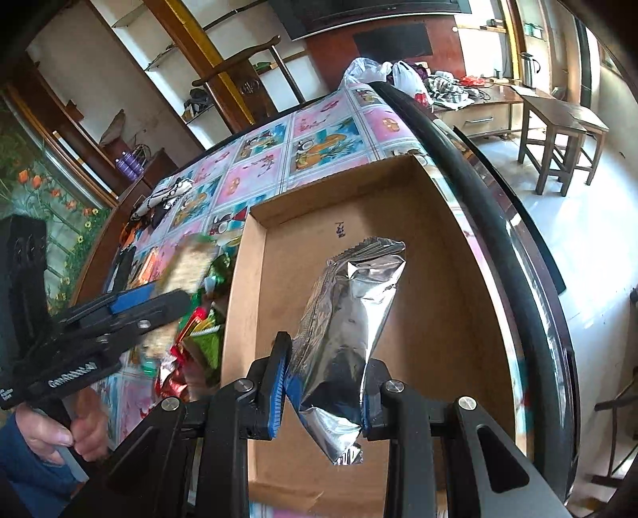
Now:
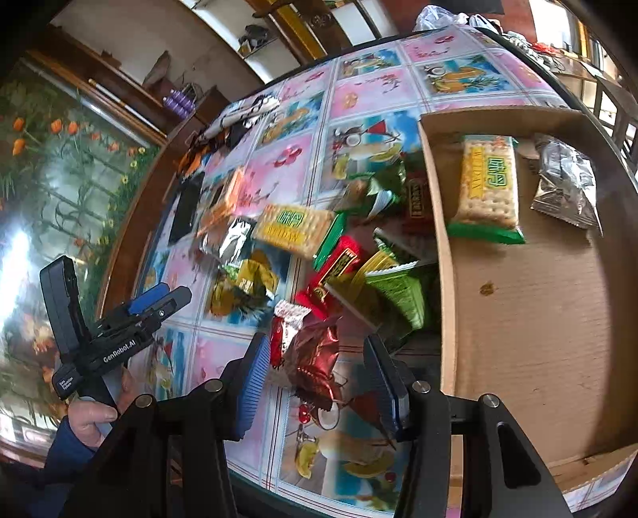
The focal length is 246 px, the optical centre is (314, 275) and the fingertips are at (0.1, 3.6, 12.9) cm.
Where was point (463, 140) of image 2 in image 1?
[297, 214]
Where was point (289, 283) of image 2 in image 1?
[171, 340]
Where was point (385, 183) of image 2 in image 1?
[218, 269]
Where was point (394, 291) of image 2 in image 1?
[204, 345]
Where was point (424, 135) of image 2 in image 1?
[251, 223]
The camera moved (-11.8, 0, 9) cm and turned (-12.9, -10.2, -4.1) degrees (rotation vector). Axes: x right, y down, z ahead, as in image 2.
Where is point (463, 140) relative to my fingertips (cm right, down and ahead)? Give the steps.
Match in image 1: (297, 214)
Lens distortion: too large to triangulate
Depth ≈ 16.9 cm
Right of the camera ≈ 13.6 cm
Down from the camera ≈ -12.3 cm
From the fingertips = (right, down, depth) − fingertips = (13.6, -12.3, 16.9) − (0.1, 3.6, 12.9) = (13.5, -15.9, 4.0) cm
If I closed now, would that point be between the fingertips? no
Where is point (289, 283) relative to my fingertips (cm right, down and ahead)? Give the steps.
Match in image 1: (171, 340)
Lens distortion: too large to triangulate
Depth ≈ 23.6 cm
Right of the camera = (x − centre x) × depth / focal length = (289 − 314) × 23.6 / 246 = -2.4 cm
Down from the camera = (y − centre y) × depth / focal length = (283 − 275) × 23.6 / 246 = 0.8 cm
From the fingertips = (right, down, depth) − fingertips = (-2.4, 0.8, 23.6) − (0.1, 3.6, 12.9) = (-2.5, -2.8, 10.7) cm
If I closed now, would that point be between the fingertips? no
